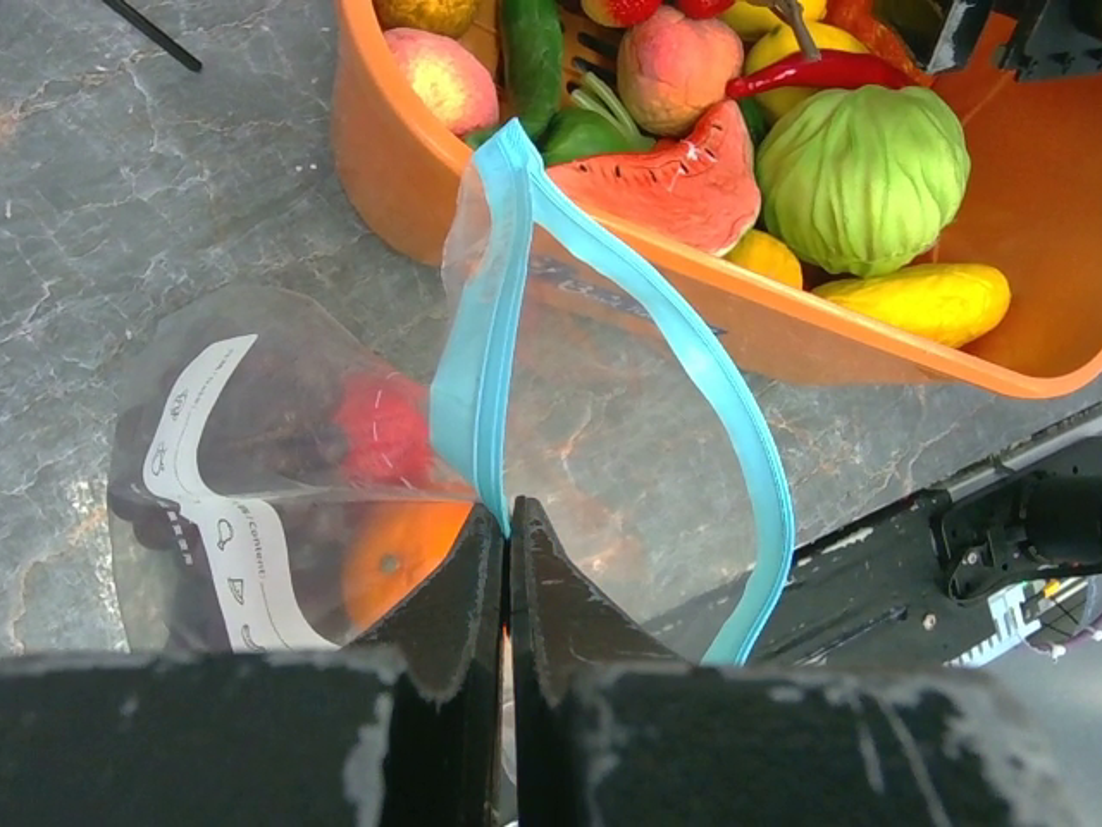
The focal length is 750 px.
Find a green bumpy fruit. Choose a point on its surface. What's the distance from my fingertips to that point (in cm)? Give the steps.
Where the fingertips would meet: at (508, 509), depth ≈ 14.9 cm
Green bumpy fruit: at (863, 164), depth ≈ 32.9 cm
Ahead = object depth − fingertip depth = 32.9 − 14.9 = 18.0 cm
Right of the fingertips ≈ 15.6 cm
Down from the fingertips ≈ -13.0 cm
Straight-line distance = √(ahead² + right² + down²) = √(18.0² + 15.6² + (-13.0)²) = 27.1 cm
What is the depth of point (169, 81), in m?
0.352
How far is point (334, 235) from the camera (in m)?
0.377
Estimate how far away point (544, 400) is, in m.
0.416
